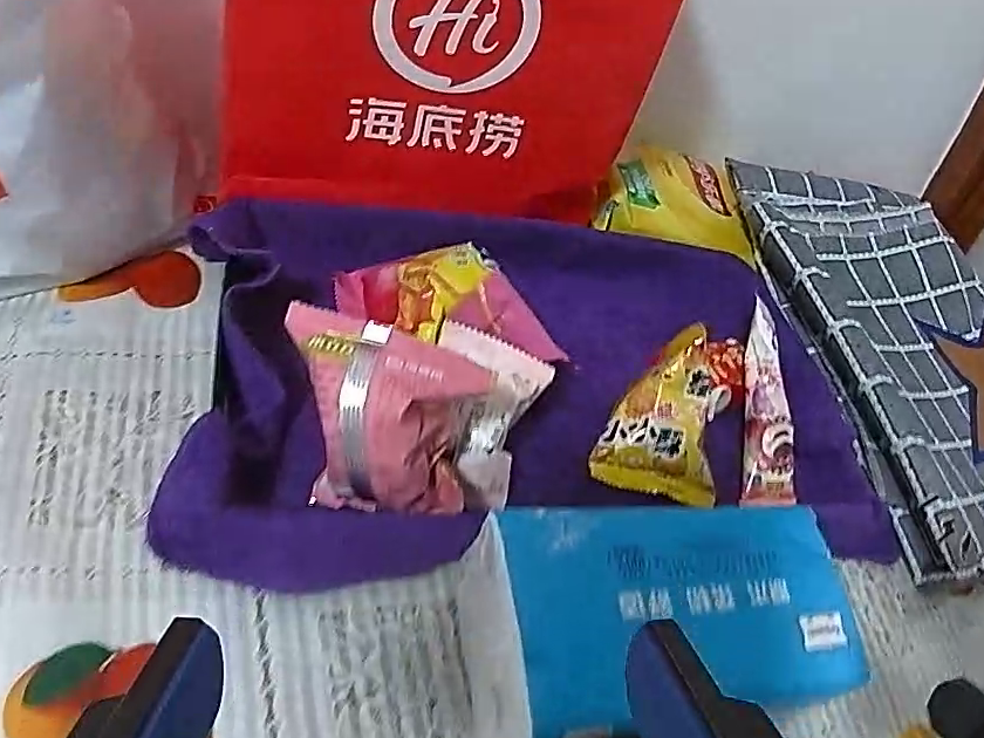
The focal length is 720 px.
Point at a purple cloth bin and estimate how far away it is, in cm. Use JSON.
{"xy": [232, 511], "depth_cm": 25.6}
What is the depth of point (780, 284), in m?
0.44
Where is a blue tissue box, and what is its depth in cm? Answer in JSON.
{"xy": [557, 585], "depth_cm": 23.9}
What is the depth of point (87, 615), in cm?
25.6
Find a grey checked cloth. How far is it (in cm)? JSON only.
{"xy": [862, 262], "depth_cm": 47.9}
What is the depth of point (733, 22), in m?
0.44
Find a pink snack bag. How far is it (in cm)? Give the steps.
Pixel: (388, 395)
Edges: (350, 506), (395, 330)
Apparent span = sqrt((395 - 350)**2 + (506 - 330)**2) = 182 px
Actual span ~ 6.9 cm
Distance = focal length * actual span / apparent span = 720 * 6.9 / 182 = 27.3 cm
